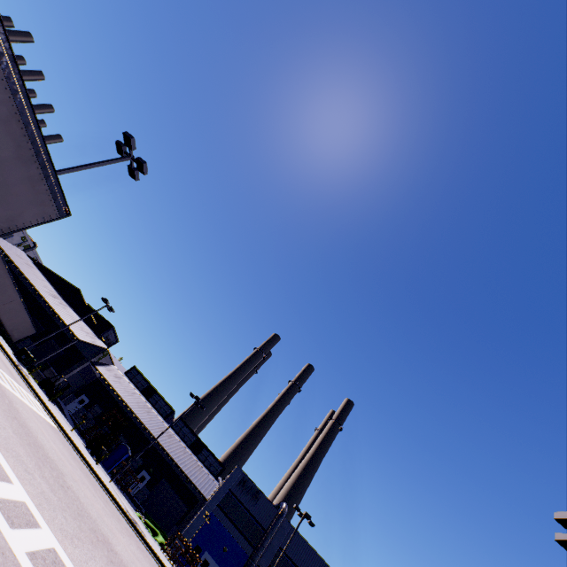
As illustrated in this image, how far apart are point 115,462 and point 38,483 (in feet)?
101

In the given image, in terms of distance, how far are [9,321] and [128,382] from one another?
17.1m

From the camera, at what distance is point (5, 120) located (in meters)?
4.66

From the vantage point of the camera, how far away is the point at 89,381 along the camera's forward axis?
140ft

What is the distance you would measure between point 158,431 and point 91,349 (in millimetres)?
14994

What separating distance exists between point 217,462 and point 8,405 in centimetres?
3770

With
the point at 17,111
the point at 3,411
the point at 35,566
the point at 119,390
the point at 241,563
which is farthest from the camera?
the point at 119,390

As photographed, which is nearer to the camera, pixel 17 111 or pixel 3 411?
pixel 17 111

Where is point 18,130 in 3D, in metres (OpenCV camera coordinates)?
(-4.54, -2.62, 4.86)

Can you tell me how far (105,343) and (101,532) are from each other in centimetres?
3880

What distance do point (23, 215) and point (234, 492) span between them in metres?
38.2

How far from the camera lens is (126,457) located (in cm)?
3531

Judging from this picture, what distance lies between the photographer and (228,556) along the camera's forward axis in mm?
30016

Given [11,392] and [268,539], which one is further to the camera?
[268,539]

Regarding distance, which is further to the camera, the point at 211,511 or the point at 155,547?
the point at 211,511

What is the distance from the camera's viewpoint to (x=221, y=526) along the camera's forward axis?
31391 millimetres

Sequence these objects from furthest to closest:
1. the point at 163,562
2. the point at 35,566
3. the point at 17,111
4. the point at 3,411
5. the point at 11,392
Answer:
the point at 163,562, the point at 11,392, the point at 3,411, the point at 35,566, the point at 17,111

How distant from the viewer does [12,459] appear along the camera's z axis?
8766mm

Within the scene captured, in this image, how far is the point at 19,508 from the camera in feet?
22.4

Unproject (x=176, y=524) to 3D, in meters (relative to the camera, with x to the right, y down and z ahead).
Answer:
(-13.51, 30.44, 35.88)

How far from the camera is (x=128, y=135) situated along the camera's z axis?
14297 millimetres

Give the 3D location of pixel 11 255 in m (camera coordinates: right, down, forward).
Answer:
(-39.00, -4.01, 40.72)

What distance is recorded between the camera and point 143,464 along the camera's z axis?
38.7 m
